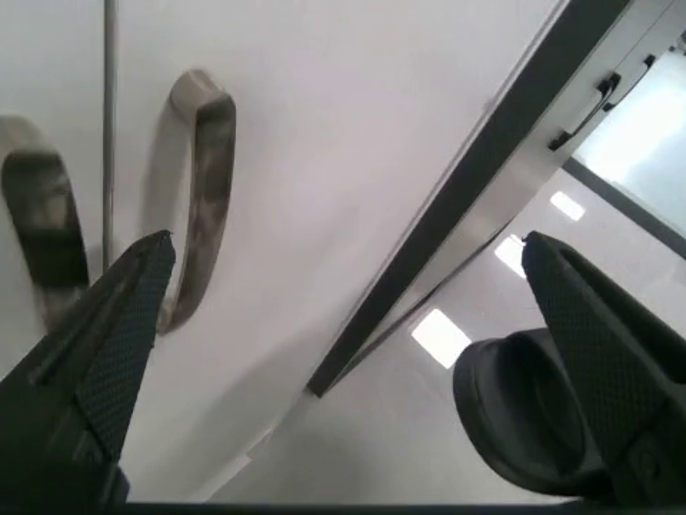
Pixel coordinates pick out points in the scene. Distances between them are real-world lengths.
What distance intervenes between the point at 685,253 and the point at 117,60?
2.389 meters

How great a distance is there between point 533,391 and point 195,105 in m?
0.247

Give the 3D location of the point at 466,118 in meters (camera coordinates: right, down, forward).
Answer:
(0.079, -0.089, 0.306)

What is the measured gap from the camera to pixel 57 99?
8.6 centimetres

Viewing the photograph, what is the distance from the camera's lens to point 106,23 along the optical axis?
83 millimetres

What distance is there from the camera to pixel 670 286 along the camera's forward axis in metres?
1.820

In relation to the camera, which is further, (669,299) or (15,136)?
(669,299)

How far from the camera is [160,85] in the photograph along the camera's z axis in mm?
103

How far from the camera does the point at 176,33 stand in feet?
0.319

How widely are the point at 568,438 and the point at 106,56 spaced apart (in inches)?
10.27

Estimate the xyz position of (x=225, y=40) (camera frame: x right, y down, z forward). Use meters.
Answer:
(-0.028, -0.051, 0.109)

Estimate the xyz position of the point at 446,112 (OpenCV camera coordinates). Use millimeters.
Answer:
(59, -83, 271)

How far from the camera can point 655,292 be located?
1752 millimetres

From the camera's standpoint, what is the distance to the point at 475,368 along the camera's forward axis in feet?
0.889

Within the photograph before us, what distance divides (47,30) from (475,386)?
24.9 centimetres

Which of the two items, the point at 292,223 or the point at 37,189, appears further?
the point at 292,223

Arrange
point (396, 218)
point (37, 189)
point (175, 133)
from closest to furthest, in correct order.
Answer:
point (37, 189) → point (175, 133) → point (396, 218)

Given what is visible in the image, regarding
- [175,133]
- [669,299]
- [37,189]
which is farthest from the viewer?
[669,299]

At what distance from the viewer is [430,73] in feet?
0.704

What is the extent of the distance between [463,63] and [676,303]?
1.933m

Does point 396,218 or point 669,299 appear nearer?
point 396,218

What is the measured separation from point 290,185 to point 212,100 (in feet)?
0.287

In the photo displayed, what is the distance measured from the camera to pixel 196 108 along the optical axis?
0.102 m
